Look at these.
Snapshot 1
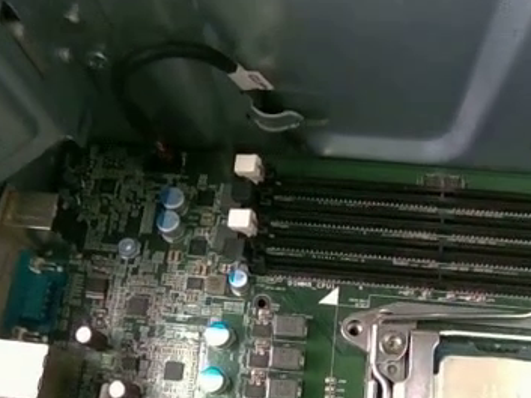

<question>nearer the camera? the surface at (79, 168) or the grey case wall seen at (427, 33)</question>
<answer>the grey case wall seen at (427, 33)</answer>
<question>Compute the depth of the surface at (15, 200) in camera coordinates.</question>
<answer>0.198 meters</answer>
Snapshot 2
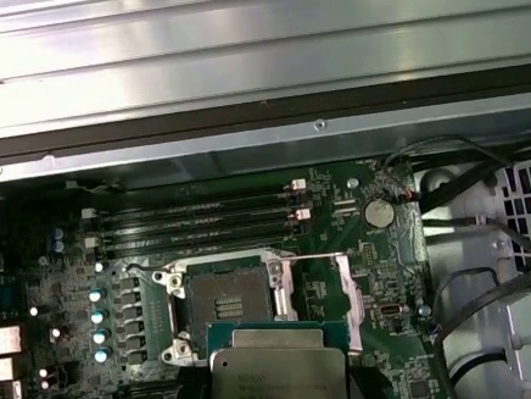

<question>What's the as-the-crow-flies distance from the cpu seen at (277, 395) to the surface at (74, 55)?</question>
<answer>0.331 meters</answer>
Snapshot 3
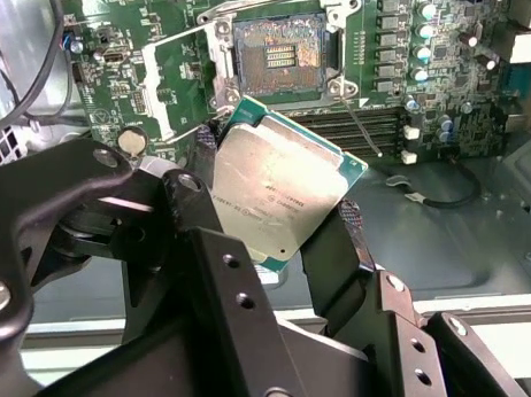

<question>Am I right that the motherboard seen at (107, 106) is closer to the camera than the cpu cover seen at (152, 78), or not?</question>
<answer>no</answer>
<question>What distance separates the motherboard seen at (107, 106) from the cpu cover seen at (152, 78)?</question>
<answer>0.080 meters</answer>
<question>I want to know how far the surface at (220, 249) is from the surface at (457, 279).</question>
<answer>0.207 meters</answer>
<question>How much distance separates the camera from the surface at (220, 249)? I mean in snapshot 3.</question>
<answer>0.088 meters</answer>
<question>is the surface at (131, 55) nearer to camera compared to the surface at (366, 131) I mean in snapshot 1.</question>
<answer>yes</answer>
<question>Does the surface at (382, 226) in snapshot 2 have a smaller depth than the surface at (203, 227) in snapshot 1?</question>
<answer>no</answer>
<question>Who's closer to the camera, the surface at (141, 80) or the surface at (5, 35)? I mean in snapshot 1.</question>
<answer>the surface at (5, 35)</answer>
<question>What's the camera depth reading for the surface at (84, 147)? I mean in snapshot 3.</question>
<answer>0.102 meters</answer>
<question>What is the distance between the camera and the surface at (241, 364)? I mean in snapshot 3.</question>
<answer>0.066 meters</answer>
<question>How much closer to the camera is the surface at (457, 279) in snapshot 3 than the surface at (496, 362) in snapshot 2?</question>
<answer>0.097 meters</answer>
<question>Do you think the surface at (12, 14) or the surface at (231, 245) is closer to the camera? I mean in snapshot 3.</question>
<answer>the surface at (231, 245)</answer>
